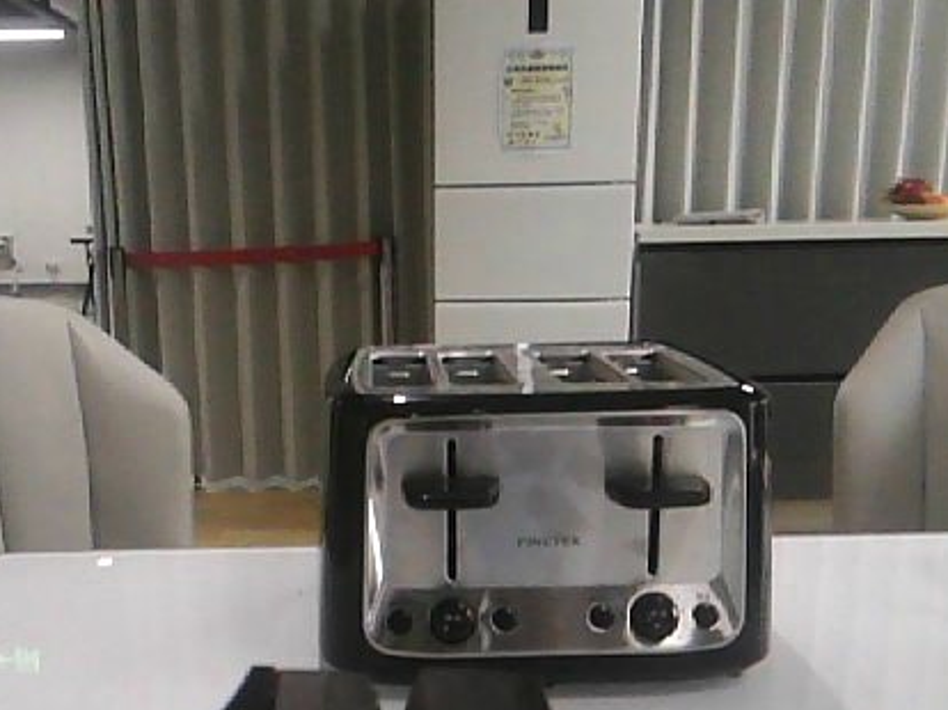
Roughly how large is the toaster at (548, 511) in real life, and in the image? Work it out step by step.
Physical size ~ 25.0 cm
Edge pixels: (324, 511), (768, 511)
Size in pixels = 768 - 324 = 444 px
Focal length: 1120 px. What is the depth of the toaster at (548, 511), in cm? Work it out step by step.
Distance from the camera = focal length * physical size / size in pixels = 1120 * 25.0 / 444 = 63.1 cm
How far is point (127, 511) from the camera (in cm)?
162.6
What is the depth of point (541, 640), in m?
0.642
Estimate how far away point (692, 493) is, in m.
0.621
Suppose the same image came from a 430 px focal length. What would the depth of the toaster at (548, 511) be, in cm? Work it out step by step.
Distance from the camera = focal length * physical size / size in pixels = 430 * 25.0 / 444 = 24.2 cm
